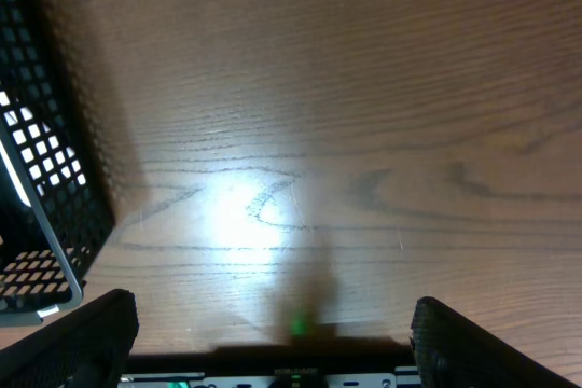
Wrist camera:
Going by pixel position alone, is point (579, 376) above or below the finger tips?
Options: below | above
below
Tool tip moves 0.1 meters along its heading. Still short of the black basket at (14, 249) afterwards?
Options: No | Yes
Yes
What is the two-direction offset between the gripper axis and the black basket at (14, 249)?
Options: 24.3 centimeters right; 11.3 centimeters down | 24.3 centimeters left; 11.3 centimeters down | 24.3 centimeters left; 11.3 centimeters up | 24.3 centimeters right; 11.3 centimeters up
24.3 centimeters left; 11.3 centimeters down
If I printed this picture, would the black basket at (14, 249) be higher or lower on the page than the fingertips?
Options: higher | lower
higher
